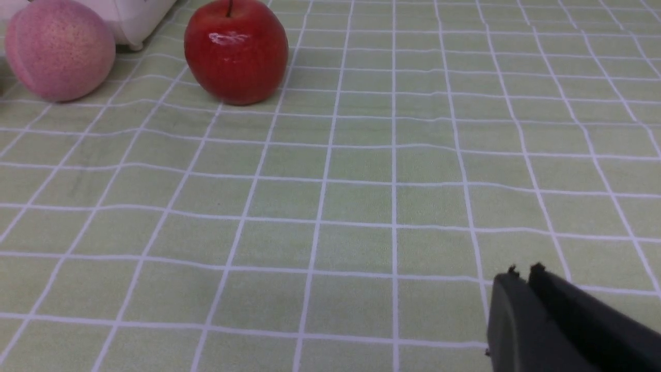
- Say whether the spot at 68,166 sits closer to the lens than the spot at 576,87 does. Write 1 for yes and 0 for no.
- 1
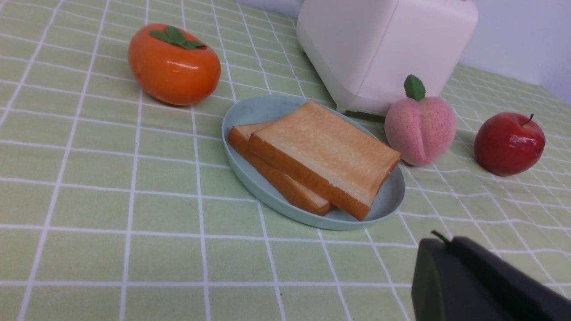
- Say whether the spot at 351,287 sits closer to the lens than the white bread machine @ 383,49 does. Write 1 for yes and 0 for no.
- 1
